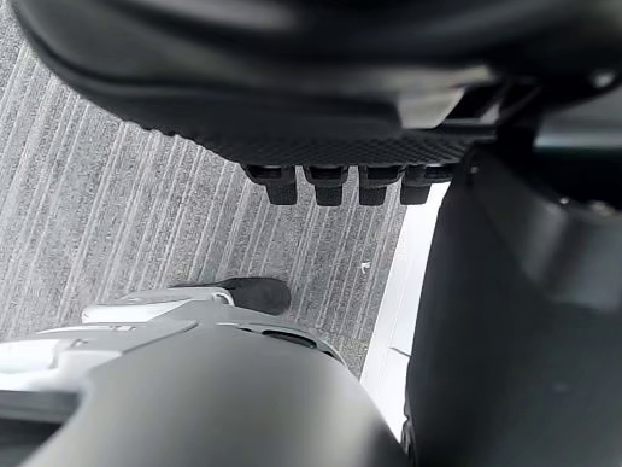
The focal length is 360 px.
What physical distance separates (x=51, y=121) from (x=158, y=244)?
0.743 feet

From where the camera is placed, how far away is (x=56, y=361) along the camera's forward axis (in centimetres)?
8.6

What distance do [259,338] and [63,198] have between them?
1.839ft

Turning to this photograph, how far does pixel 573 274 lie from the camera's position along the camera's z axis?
0.121ft

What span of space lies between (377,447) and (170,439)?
0.131ft

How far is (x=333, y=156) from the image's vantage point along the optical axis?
8.2 cm

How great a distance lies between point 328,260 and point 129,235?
0.302 m

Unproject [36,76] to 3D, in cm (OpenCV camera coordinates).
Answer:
(-38.9, -22.2, 56.8)

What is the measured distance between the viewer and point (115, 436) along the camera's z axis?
7.1 cm

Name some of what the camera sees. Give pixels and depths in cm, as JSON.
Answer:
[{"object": "floor", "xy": [65, 219], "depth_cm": 55.8}]

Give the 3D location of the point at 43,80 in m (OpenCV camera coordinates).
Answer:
(-0.380, -0.217, 0.569)

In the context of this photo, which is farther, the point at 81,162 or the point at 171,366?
the point at 81,162

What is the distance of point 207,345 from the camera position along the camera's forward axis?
4.16 inches

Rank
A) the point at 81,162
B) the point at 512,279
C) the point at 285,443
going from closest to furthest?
the point at 512,279 < the point at 285,443 < the point at 81,162

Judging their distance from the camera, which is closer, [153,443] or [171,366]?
[153,443]

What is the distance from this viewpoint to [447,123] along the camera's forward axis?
60mm

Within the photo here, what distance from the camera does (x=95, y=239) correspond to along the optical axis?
560 mm

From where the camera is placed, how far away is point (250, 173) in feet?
0.365
